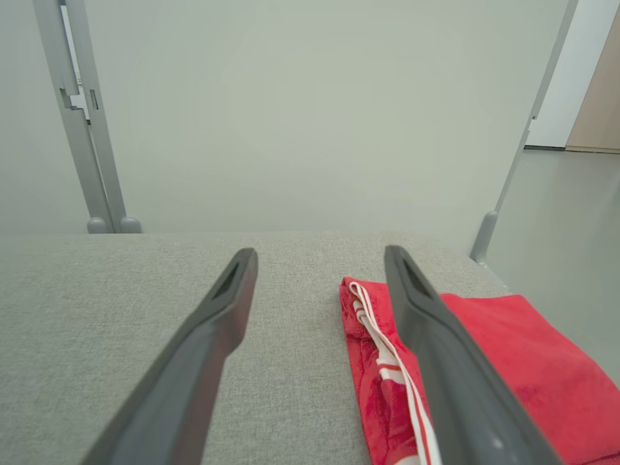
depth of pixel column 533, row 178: 2293 millimeters.
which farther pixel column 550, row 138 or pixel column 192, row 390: Pixel column 550, row 138.
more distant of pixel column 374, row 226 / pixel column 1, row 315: Pixel column 374, row 226.
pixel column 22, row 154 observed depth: 601 millimeters.
